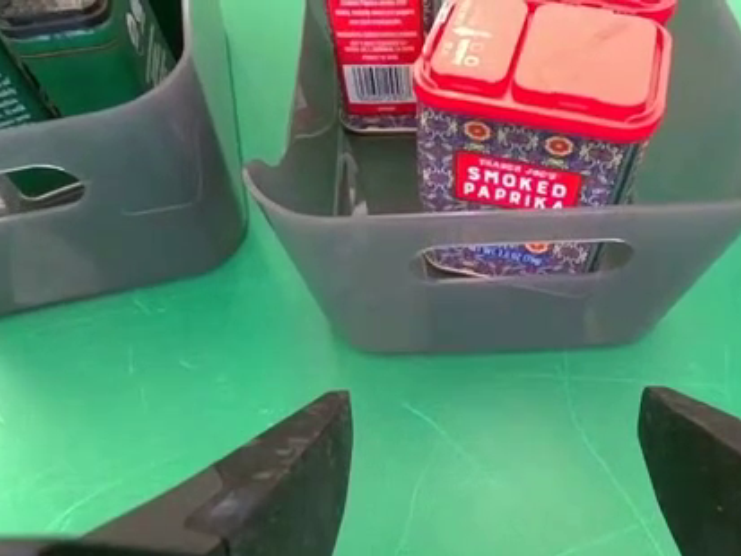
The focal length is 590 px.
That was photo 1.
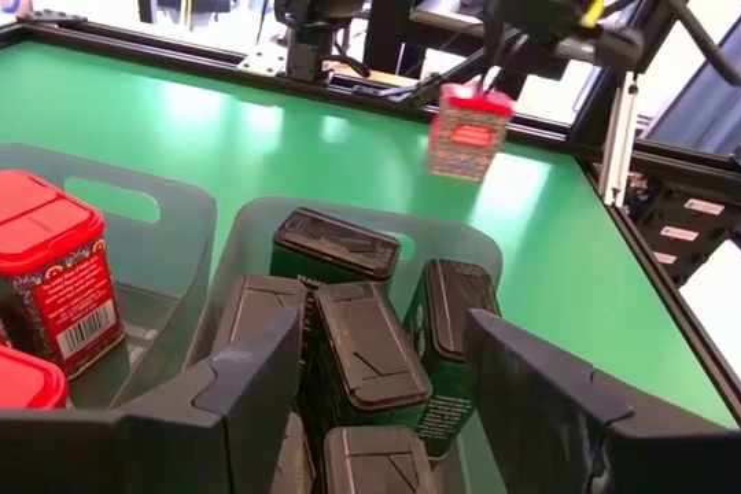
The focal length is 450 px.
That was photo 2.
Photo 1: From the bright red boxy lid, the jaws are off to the left as seen in the photo.
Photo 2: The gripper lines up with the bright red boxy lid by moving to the left.
